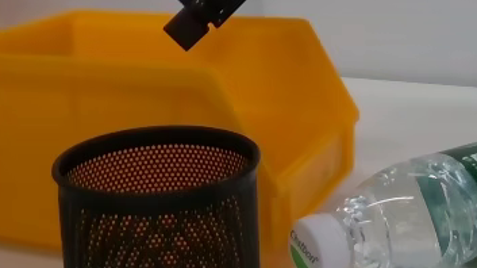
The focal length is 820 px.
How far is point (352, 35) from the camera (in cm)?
85.9
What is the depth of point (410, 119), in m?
0.706
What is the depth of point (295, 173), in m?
0.431
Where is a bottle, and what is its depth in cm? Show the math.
Pixel: (437, 211)
Opposite edges: (419, 157), (452, 267)
Apparent size = sqrt((452 - 419)^2 + (267 - 157)^2) = 115 px
Physical size: about 5.8 cm
Distance from the camera = focal length * physical size / apparent size = 820 * 5.8 / 115 = 41.4 cm
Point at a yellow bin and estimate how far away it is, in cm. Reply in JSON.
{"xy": [38, 87], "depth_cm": 45.1}
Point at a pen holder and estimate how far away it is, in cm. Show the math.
Pixel: (158, 201)
Opposite edges: (64, 251), (258, 248)
Apparent size = sqrt((258 - 64)^2 + (251 - 248)^2) = 194 px
Physical size: about 7.6 cm
Distance from the camera = focal length * physical size / apparent size = 820 * 7.6 / 194 = 32.1 cm
